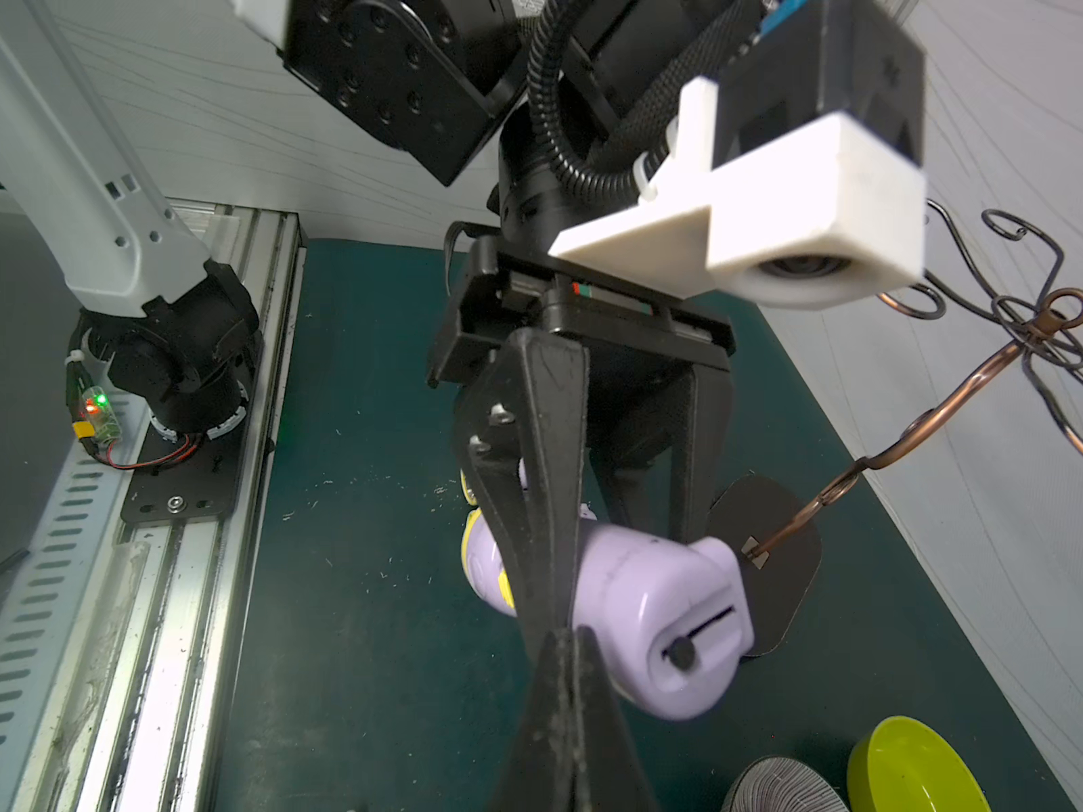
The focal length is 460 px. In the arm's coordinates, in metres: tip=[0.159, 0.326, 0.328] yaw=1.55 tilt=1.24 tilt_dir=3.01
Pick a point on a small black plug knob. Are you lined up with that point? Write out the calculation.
Small black plug knob: pixel (678, 653)
Spot straight below the gripper: (426, 794)
Offset right in the picture ≈ 0.024 m
Offset up in the picture ≈ 0.001 m
Picture right, in the arm's axes = (cos(yaw), sin(yaw)) = (cos(1.55), sin(1.55)) = (0.021, 1.000)
Picture up, in the arm's axes = (-sin(yaw), cos(yaw)) = (-1.000, 0.021)
Move = offset right * picture right + offset up * picture up = 0.024 * (0.021, 1.000) + 0.001 * (-1.000, 0.021) = (0.000, 0.024) m
Target = tip + move = (0.159, 0.326) + (0.000, 0.024) = (0.159, 0.350) m
Length of the move = sqrt(0.000^2 + 0.024^2) = 0.024 m
Lined up (within 0.02 m)? 0.024 >= 0.02, so no
